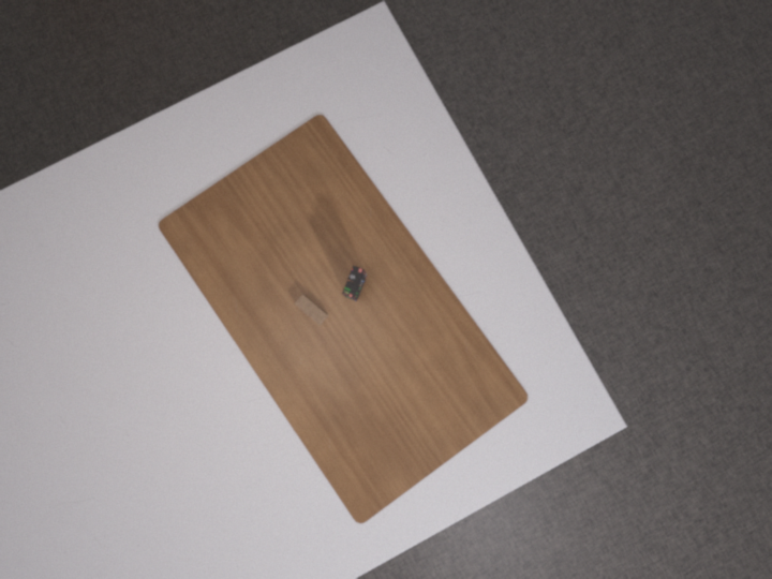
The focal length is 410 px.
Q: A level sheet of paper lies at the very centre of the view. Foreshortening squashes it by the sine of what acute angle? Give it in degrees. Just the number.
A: 84
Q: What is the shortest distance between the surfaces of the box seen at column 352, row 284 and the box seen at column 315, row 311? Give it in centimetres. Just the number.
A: 4
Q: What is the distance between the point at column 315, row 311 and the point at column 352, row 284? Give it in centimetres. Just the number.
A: 9
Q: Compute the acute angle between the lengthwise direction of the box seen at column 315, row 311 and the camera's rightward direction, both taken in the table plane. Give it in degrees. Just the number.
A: 40
